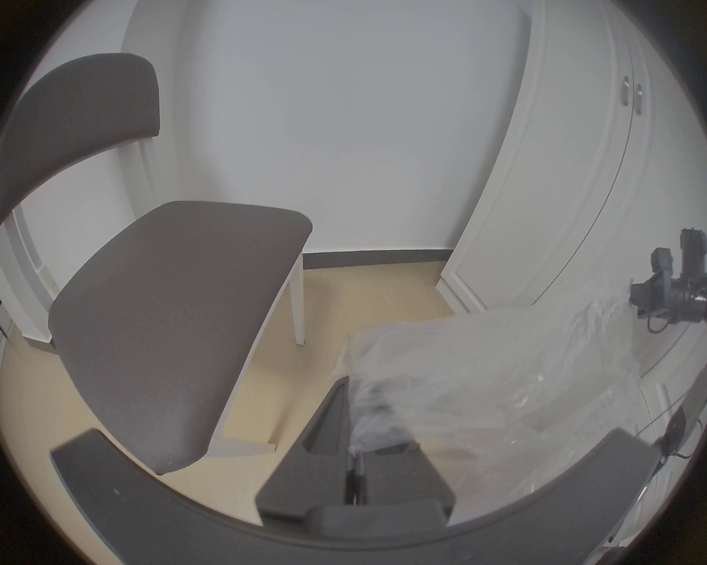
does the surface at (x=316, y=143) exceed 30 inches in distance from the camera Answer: No.
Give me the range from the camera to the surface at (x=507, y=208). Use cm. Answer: Depth: 51.5 centimetres.
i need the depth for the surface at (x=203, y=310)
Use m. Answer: It's about 0.147 metres away.
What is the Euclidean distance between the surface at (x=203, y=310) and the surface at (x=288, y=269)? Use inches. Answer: The distance is about 4.4 inches.
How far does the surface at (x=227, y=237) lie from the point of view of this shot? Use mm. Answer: It's roughly 234 millimetres from the lens.
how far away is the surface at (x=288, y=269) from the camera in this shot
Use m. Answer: The camera is 0.234 metres from the surface at (x=288, y=269).
